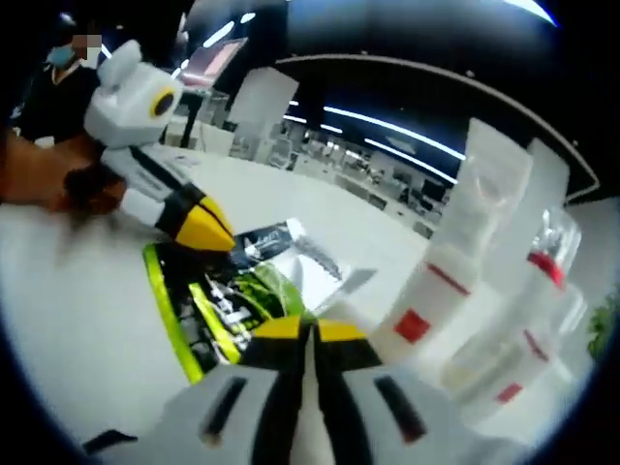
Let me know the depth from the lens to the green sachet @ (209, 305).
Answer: Approximately 10.7 centimeters.
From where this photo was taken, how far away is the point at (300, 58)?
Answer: 295.1 centimeters, roughly.
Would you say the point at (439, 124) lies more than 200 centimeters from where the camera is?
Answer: yes
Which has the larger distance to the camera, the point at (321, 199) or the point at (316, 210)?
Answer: The point at (321, 199) is more distant.
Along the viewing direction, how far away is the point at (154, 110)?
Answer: Maybe 10.4 centimeters.
